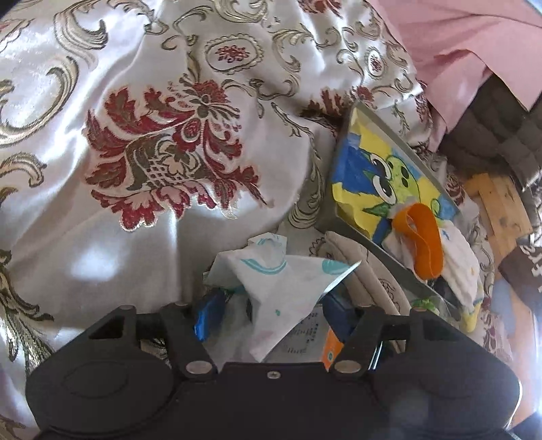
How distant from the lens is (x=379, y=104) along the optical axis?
0.388 m

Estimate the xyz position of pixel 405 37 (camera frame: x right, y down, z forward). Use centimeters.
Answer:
(43.3, -64.5, 55.7)

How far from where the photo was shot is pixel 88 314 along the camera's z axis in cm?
8.7

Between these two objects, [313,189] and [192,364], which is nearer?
[192,364]

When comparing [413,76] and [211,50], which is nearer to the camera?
[211,50]

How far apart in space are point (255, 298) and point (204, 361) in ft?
0.190

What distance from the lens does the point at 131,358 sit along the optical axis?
0.057m

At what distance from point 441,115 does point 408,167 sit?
0.964 feet

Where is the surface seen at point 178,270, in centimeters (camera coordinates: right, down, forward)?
(-4.7, 1.8, 11.7)

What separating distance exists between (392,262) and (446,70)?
61.4cm

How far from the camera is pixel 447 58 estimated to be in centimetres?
46.6

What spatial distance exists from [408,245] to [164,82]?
0.321 meters

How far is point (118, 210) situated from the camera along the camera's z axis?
0.336ft

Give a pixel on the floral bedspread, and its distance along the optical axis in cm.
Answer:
(135, 135), 15.4 cm

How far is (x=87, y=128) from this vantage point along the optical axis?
12.5cm

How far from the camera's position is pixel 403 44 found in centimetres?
45.0

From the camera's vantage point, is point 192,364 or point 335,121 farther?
point 335,121

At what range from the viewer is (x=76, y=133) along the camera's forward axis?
0.112m

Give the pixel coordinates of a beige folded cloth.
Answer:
(361, 269)
